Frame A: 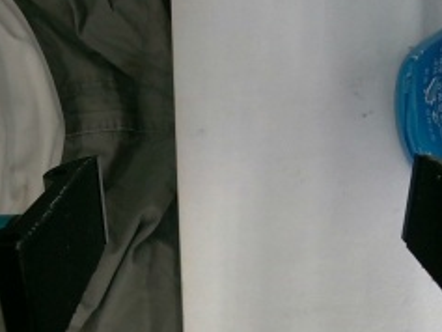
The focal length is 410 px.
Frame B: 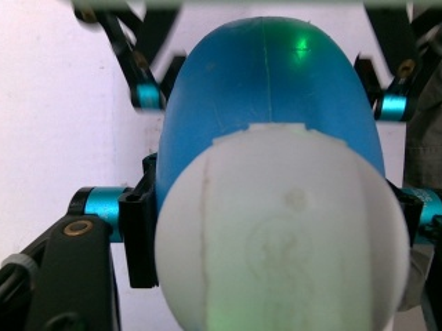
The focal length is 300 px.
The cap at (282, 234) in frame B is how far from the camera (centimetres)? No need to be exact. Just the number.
5
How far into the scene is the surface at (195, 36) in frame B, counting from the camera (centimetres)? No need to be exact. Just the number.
31
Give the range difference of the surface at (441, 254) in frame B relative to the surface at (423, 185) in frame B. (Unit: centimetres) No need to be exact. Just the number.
-30
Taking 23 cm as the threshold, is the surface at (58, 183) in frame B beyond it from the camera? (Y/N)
Y.
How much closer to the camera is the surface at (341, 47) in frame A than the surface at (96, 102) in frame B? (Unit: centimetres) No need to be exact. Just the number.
6
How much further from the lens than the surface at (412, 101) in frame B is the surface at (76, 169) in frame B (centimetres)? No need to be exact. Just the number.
20
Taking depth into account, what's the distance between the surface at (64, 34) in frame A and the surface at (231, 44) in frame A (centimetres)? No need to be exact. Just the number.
15
